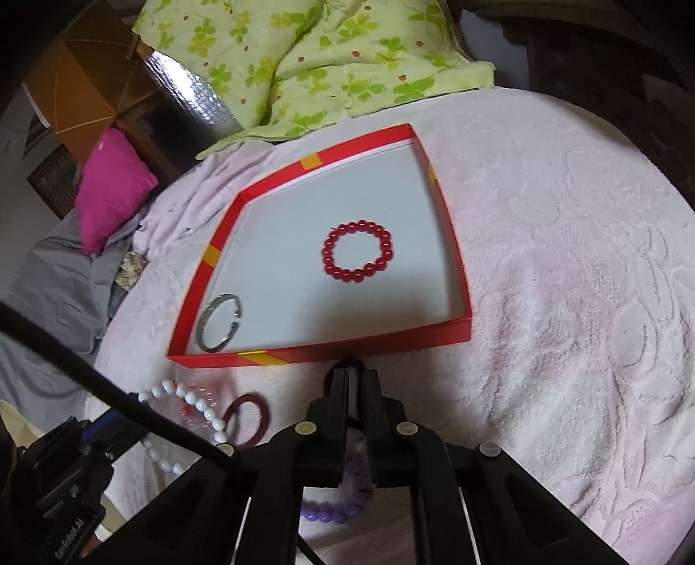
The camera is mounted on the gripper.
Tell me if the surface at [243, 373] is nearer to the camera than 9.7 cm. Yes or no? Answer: No
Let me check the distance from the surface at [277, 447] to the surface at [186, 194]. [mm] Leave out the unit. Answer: 618
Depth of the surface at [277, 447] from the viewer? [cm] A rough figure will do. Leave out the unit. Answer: 7
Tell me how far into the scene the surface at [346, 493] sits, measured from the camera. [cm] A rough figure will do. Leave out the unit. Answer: 13
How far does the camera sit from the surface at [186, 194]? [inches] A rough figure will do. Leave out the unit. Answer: 19
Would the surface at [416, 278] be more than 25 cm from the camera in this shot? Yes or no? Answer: No
